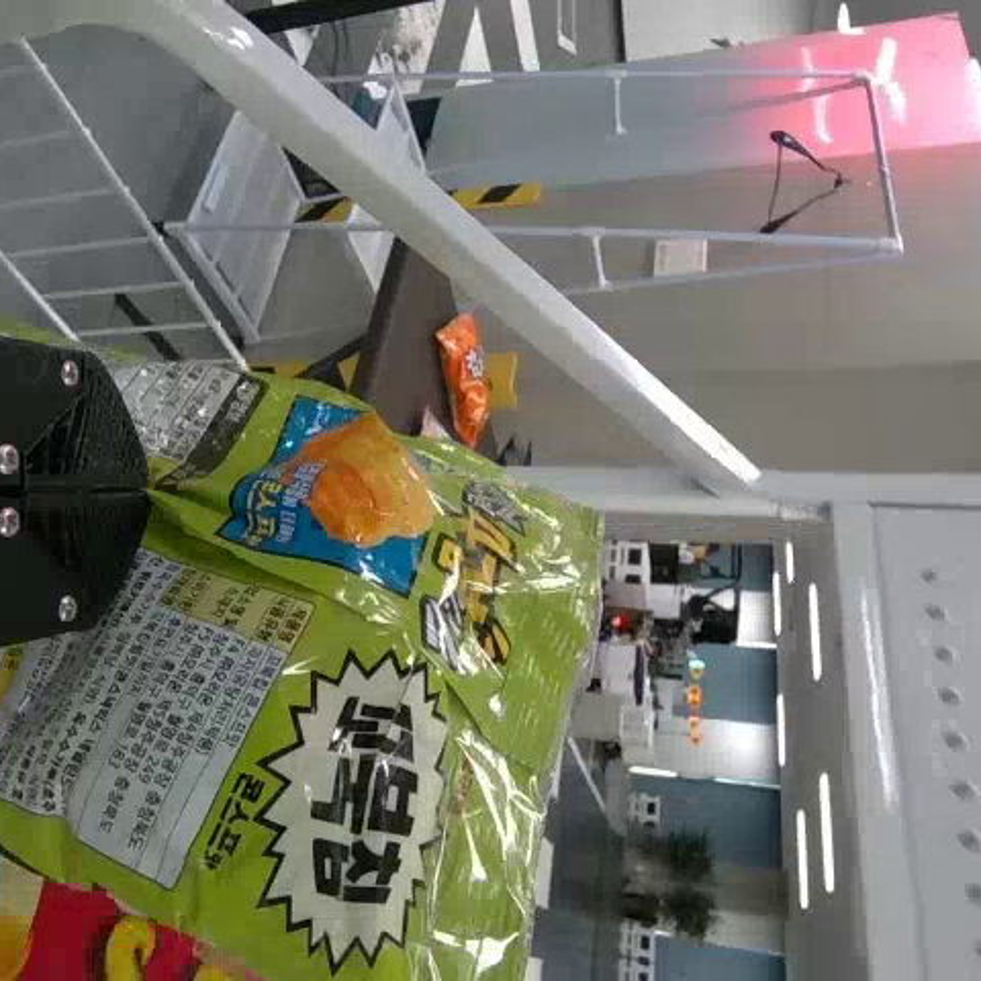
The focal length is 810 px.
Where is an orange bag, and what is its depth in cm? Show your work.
Position in the image: (460, 338)
Edges: (454, 317), (478, 435)
Span in pixels = √((478 - 454)² + (435 - 317)²) = 120 px
Real span ≈ 23.7 cm
Distance = focal length · real span / span in pixels = 810 · 23.7 / 120 = 160.0 cm
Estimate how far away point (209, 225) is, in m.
1.929
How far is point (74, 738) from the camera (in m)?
0.152
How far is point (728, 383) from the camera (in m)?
1.692
